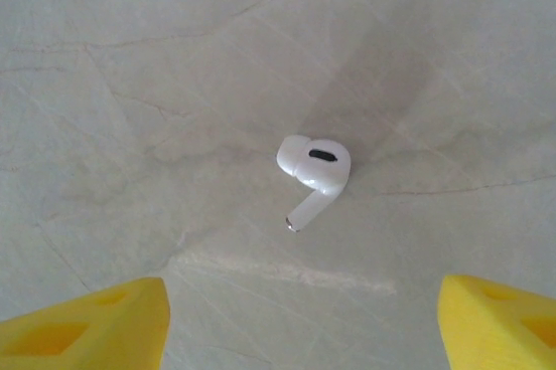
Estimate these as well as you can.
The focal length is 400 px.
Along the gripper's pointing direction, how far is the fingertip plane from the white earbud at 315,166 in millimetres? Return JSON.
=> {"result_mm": 38}
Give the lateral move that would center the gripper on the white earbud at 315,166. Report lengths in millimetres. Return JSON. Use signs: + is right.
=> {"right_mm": 4}
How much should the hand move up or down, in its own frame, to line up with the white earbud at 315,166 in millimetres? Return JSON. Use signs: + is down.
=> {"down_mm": -14}
